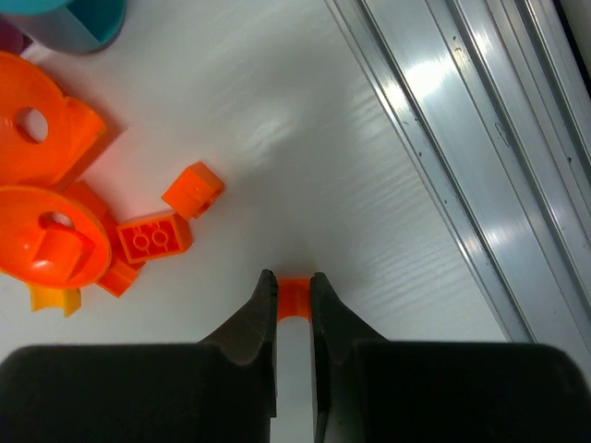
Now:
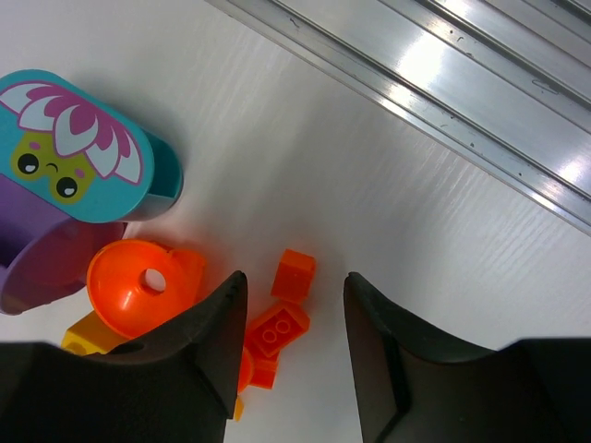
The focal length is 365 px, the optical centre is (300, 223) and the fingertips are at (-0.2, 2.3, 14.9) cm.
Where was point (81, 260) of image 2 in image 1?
out of view
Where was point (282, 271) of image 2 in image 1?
[185, 179]
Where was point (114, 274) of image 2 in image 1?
out of view
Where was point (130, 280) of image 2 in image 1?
[4, 109]
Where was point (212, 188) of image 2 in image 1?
[151, 57]
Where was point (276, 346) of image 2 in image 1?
[144, 255]
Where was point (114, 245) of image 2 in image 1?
[4, 57]
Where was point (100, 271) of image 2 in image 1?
out of view
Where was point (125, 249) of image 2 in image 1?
[14, 68]
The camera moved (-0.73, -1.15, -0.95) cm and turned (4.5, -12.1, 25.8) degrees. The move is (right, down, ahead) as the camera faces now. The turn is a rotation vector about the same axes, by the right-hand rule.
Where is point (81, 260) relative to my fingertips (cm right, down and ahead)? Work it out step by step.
Match in image 1: out of view, so can't triangulate
Depth by eye ≈ 14.2 cm
Right of the camera = (x − centre x) × depth ÷ focal length = (81 − 300) × 14.2 ÷ 365 = -8.5 cm
Down from the camera = (y − centre y) × depth ÷ focal length = (260 − 223) × 14.2 ÷ 365 = 1.4 cm
From the fingertips = (right, down, depth) − fingertips = (-8.5, 1.4, 14.2) − (-0.2, 2.3, 14.9) = (-8.3, -0.9, -0.7) cm
Between the fingers? no
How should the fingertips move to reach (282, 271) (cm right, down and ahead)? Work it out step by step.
Match in image 1: (185, 179)
Lens distortion: small
Without the rotation = (185, 179) rotated by (-4.5, 12.1, -25.8) degrees = (262, 244)
Disparity in y = 244 − 271 = -27 px
Pixels from centre = 244 − 223 = 21 px
Depth = (focal length × move down − pixels from centre × move ahead) ÷ disparity = (365 × (-1.15) − 21 × (-0.95)) ÷ (-27) = (-419.75 − (-19.95)) ÷ (-27) = -399.8 ÷ (-27) = 14.8 cm
Right of the camera = (x − centre x) × depth ÷ focal length = (282 − 300) × 14.8 ÷ 365 = -0.7 cm
Down from the camera = (y − centre y) × depth ÷ focal length = (271 − 223) × 14.8 ÷ 365 = 1.9 cm
From the fingertips = (right, down, depth) − fingertips = (-0.7, 1.9, 14.8) − (-0.2, 2.3, 14.9) = (-0.5, -0.4, -0.1) cm
Between the fingers? yes
